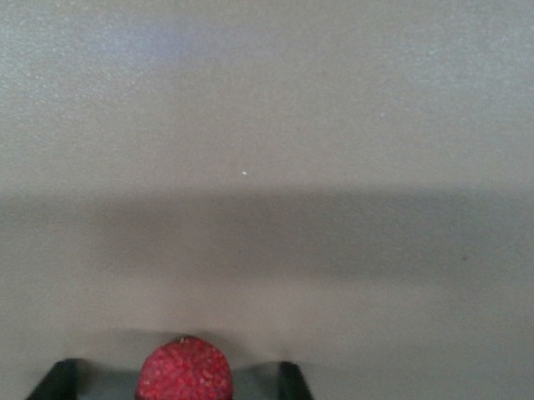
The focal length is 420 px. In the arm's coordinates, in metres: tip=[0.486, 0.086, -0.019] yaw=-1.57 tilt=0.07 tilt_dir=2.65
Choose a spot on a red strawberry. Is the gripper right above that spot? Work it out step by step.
Red strawberry: pixel (185, 379)
Going straight down, the gripper lands at: (180, 378)
Offset right in the picture ~ 0.004 m
Offset up in the picture ~ 0.016 m
Picture right, in the arm's axes = (cos(yaw), sin(yaw)) = (cos(-1.57), sin(-1.57)) = (0.001, -1.000)
Picture up, in the arm's axes = (-sin(yaw), cos(yaw)) = (1.000, 0.001)
Move = offset right * picture right + offset up * picture up = 0.004 * (0.001, -1.000) + 0.016 * (1.000, 0.001) = (0.016, -0.004) m
New position = tip + move = (0.486, 0.086) + (0.016, -0.004) = (0.502, 0.082) m
Length of the move = sqrt(0.016**2 + (-0.004)**2) = 0.016 m
Lined up (within 0.02 m)? 0.016 < 0.02, so yes
